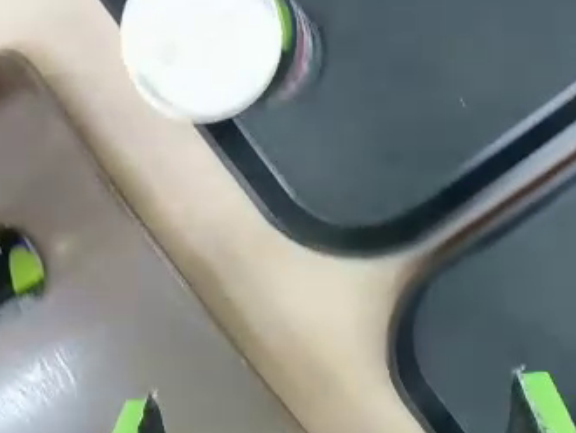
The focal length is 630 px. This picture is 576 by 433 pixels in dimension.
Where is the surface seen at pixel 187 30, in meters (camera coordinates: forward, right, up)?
(0.187, -0.031, 0.057)

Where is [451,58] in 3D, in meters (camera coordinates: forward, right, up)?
(0.284, 0.076, 0.074)

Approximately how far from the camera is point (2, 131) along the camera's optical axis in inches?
13.01

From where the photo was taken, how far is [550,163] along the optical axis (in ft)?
0.944

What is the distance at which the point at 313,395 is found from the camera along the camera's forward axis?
33.4 centimetres

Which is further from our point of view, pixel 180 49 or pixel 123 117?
pixel 123 117

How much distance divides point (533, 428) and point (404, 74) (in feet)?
0.681

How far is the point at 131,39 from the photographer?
0.626 feet

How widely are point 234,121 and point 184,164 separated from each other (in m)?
0.035

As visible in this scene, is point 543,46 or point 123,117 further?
point 123,117

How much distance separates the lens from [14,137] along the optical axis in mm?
330

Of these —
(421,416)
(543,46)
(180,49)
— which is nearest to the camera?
(180,49)

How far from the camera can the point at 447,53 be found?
28.4 cm

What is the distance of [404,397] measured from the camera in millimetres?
317

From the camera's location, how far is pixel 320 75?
0.296 metres

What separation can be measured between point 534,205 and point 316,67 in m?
0.125

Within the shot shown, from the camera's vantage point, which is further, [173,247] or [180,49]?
[173,247]

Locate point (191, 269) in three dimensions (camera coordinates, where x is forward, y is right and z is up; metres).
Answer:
(0.329, -0.051, -0.028)

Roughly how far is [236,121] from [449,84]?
0.342ft

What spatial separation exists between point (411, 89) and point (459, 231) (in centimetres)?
7.3

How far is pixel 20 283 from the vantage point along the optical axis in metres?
0.312

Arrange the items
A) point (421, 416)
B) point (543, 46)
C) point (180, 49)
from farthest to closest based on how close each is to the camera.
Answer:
1. point (421, 416)
2. point (543, 46)
3. point (180, 49)
